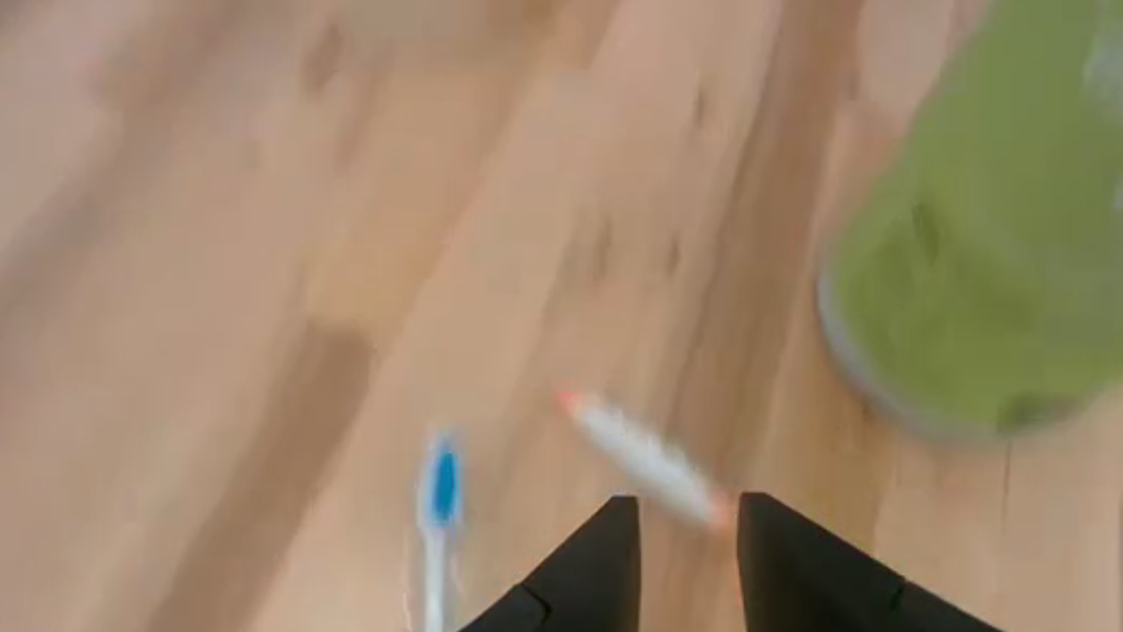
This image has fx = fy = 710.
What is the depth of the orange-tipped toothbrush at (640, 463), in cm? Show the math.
Real size ~ 1.9 cm
Edges: (628, 481), (661, 435)
Apparent size = sqrt((661 - 628)**2 + (481 - 435)**2) = 57 px
Depth = focal length * real size / apparent size = 710 * 1.9 / 57 = 23.7 cm
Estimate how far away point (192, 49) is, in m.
0.283
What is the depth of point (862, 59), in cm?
33.2
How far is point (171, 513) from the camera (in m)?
0.211
